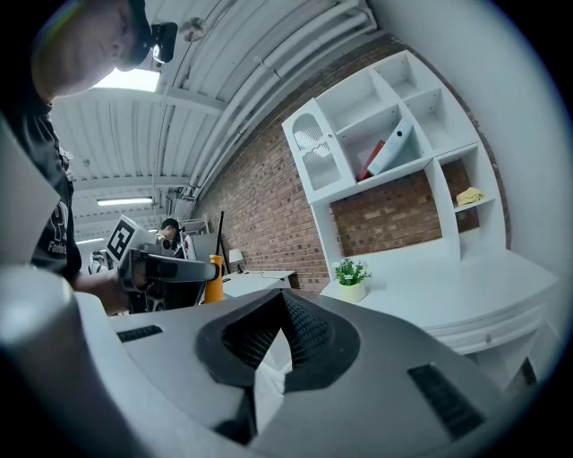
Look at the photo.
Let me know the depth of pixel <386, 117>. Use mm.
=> 530 mm
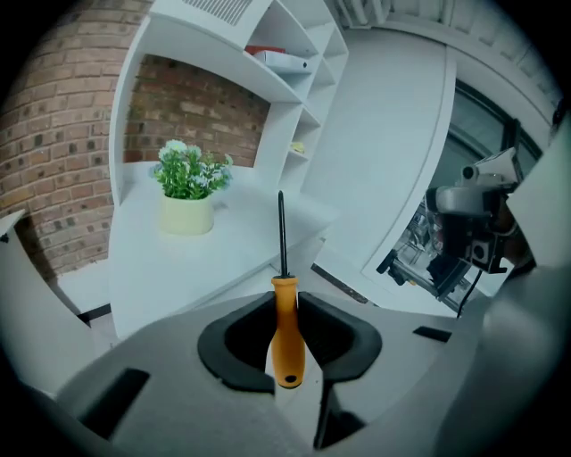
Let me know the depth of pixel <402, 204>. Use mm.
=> 821 mm
